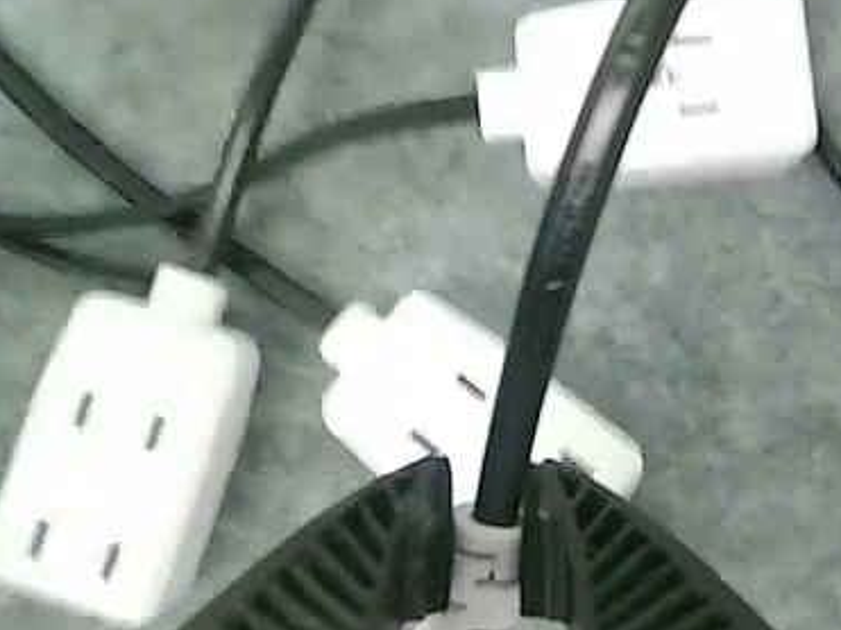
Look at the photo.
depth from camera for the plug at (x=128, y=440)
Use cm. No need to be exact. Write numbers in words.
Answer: sixteen centimetres
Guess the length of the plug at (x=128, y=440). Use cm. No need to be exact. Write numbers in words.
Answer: six centimetres
